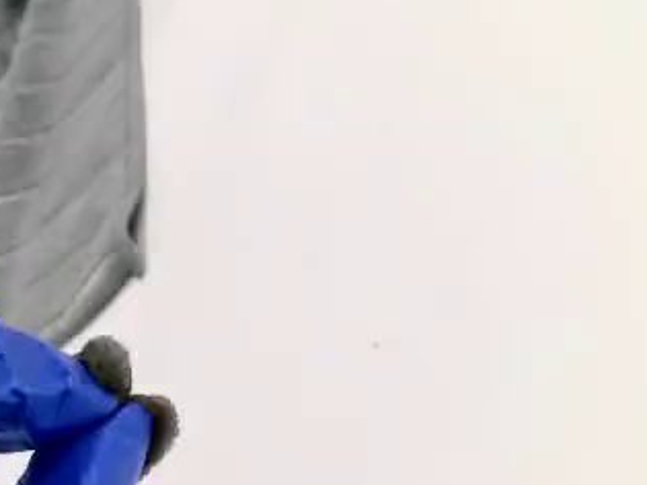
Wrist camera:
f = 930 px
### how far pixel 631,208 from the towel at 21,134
Around 23.5 centimetres.

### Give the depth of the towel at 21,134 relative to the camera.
Roughly 33.1 centimetres.

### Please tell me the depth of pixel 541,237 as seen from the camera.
Roughly 16.9 centimetres.

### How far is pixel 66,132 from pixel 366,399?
approx 17.4 centimetres

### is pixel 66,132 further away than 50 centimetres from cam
No.

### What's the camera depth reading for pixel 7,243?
Its depth is about 30.6 centimetres.

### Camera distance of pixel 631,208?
Depth: 16.1 centimetres.

